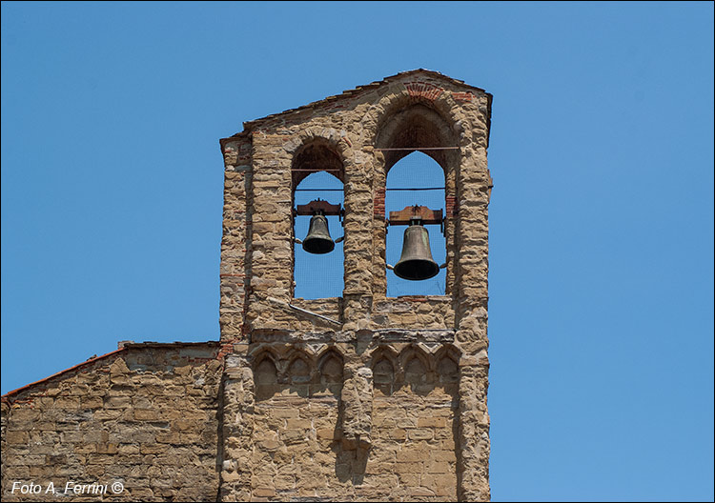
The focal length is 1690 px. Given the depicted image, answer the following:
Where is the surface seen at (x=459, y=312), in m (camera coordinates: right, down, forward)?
(1.37, 0.82, 22.62)

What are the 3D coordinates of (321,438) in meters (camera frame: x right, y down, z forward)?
(-0.47, 2.45, 22.08)

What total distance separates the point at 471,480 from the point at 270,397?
291 cm

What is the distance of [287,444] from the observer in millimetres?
22062

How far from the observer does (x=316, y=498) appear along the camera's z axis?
21719mm

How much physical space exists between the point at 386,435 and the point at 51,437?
4467 mm

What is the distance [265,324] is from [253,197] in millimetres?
1939

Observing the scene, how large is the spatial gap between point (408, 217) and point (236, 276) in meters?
2.58

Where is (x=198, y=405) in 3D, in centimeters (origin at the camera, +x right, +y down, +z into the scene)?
(-212, 206, 2255)

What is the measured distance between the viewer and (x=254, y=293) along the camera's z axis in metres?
22.9

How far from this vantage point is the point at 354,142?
78.0 ft

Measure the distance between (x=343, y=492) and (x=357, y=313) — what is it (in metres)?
2.45

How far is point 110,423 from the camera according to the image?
886 inches

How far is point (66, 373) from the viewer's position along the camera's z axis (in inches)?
898

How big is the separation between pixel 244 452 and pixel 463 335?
327 centimetres

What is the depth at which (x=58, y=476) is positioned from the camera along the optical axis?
22172 millimetres

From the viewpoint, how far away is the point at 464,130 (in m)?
23.8

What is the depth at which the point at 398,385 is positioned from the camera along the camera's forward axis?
2234cm
